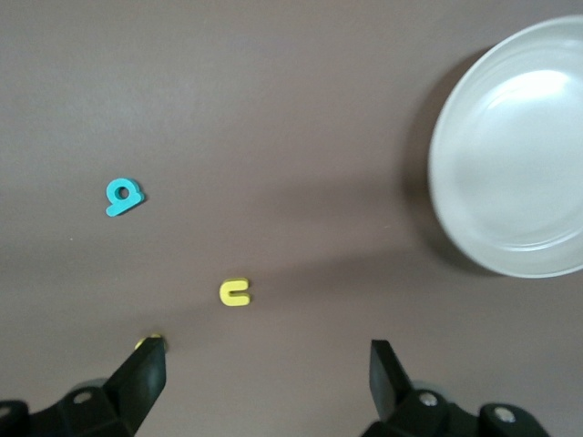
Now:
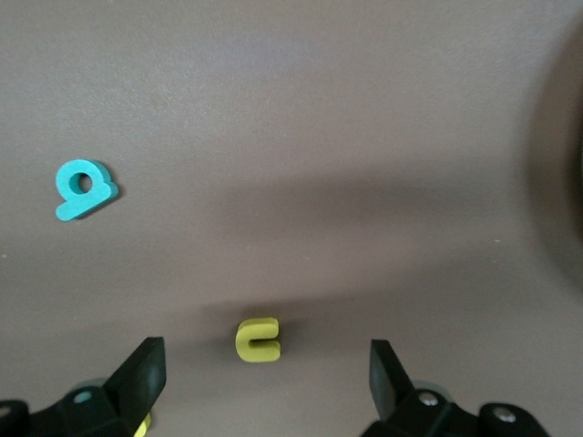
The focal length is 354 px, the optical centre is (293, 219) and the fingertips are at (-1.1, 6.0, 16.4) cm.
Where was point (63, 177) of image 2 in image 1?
[111, 189]
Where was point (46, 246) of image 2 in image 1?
[98, 232]
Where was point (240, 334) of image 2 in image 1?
[223, 287]
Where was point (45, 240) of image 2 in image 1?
[97, 229]
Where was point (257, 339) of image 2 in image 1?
[234, 291]
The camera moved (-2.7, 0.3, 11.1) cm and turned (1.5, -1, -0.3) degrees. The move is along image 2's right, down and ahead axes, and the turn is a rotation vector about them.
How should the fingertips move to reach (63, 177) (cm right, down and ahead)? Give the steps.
Match in image 1: (111, 189)
Lens distortion: small
Corrected for the turn = (111, 189) rotated by (-1.5, 1, 0.3) degrees = (119, 198)
Disparity in x = 119 - 63 = 56 px
Pixels from centre = 119 - 293 = -174 px
Depth = (focal length × move right - pixels from centre × move ahead) / disparity = (354 × (-2.7) - (-174) × 11.1) / 56 = (-955.8 - (-1931.4)) / 56 = 975.6 / 56 = 17.4 cm
Right of the camera ≈ -11.5 cm
Down from the camera ≈ -2.1 cm
From the fingertips = (right, down, depth) - fingertips = (-11.5, -2.1, 17.4) - (-1.1, 6.0, 16.4) = (-10.4, -8.1, 1.0) cm
Would closing now pinch that exact spot? no
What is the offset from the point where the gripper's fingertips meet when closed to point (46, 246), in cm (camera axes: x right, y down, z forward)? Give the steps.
Match in image 1: (98, 232)
Lens distortion: small
Corrected for the turn = (98, 232) rotated by (-1.5, 1, 0.3) degrees = (106, 240)
Disparity in x = 106 - 46 = 60 px
Pixels from centre = 106 - 293 = -187 px
Depth = (focal length × move right - pixels from centre × move ahead) / disparity = (354 × (-2.7) - (-187) × 11.1) / 60 = (-955.8 - (-2075.7)) / 60 = 1119.9 / 60 = 18.7 cm
Right of the camera ≈ -13.2 cm
Down from the camera ≈ 1.4 cm
From the fingertips = (right, down, depth) - fingertips = (-13.2, 1.4, 18.7) - (-1.1, 6.0, 16.4) = (-12.1, -4.6, 2.3) cm
Would closing now pinch that exact spot? no
